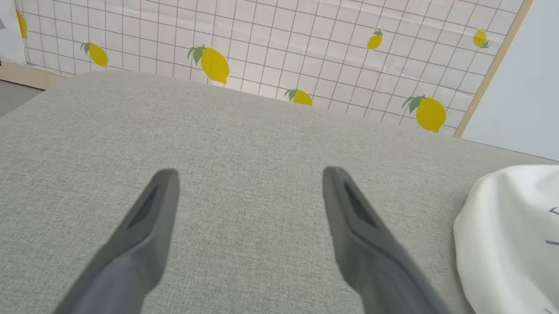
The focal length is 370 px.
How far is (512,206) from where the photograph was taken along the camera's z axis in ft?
0.927

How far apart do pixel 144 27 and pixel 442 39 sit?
2.399 feet

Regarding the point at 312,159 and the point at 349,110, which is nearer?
the point at 312,159

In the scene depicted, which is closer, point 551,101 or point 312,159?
point 312,159

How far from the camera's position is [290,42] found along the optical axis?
2.991 feet

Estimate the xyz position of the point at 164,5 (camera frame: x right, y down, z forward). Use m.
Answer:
(-0.285, -0.381, 0.875)

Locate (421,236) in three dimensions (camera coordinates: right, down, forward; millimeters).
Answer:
(108, 60, 290)

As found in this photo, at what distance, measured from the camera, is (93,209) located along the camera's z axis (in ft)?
0.794

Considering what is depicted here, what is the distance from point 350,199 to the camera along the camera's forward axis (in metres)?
0.094

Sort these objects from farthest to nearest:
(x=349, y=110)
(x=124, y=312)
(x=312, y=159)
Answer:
(x=349, y=110) > (x=312, y=159) > (x=124, y=312)

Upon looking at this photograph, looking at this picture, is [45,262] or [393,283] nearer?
[393,283]

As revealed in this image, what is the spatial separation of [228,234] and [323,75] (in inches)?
30.18

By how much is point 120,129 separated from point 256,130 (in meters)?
0.135

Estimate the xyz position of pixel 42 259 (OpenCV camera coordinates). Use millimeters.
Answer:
(-142, 63, 204)

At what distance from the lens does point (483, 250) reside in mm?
263

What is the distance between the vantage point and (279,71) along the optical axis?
953 mm

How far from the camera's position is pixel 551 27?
1043 mm

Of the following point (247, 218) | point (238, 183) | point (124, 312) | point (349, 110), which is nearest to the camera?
point (124, 312)

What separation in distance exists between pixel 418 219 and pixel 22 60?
1125mm

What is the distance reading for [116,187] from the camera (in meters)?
0.263

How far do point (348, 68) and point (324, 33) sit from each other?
0.362 ft

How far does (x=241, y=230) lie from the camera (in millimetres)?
253

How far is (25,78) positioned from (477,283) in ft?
3.922
